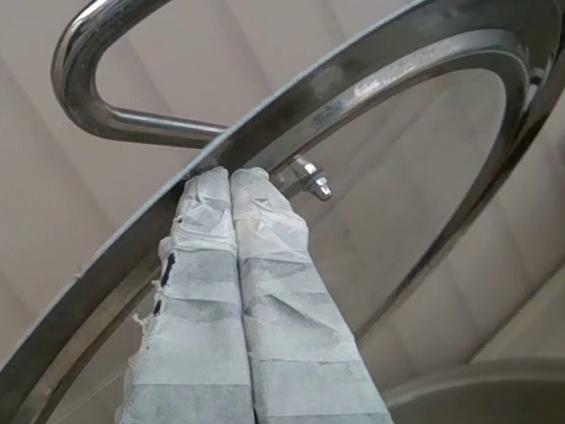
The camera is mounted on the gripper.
In the comparison between the spot at column 487, row 307 and the spot at column 287, row 8, the closer to the camera is the spot at column 287, row 8.
The Euclidean distance from the spot at column 487, row 307 to the spot at column 287, row 8 measures 338 mm.
The camera is separated from the spot at column 421, row 373 by 528 mm.
The range from the camera to the spot at column 217, row 54 is 366 mm.
From where the picture was taken, the spot at column 195, row 14 is about 352 mm away.
